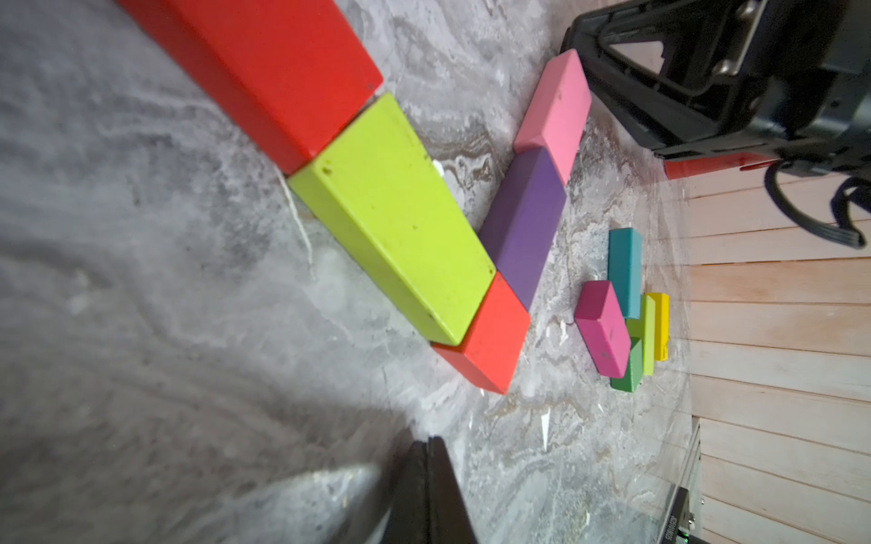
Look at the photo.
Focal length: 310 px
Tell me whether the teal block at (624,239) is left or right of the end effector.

Confirmed: right.

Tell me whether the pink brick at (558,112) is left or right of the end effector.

Confirmed: right.

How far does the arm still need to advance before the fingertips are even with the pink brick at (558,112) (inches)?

Looks like 3.5 in.

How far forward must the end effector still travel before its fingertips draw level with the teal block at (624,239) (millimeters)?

Around 143 mm to go.

